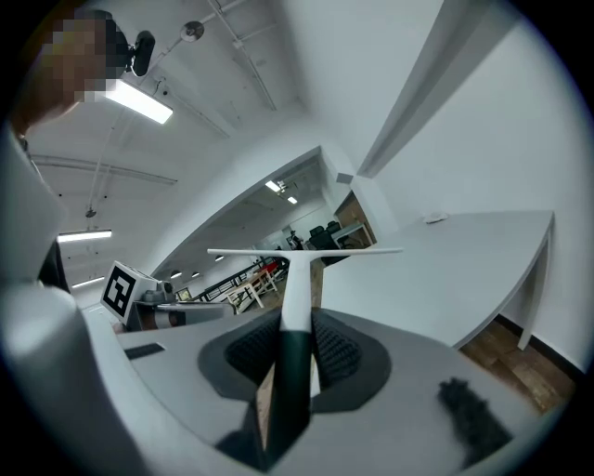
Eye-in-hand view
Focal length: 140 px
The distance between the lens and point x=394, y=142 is 87.1 cm.
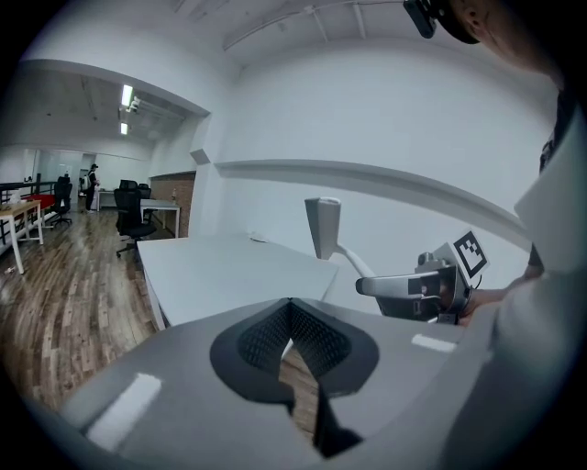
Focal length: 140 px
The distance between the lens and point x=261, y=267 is 76.5 cm.
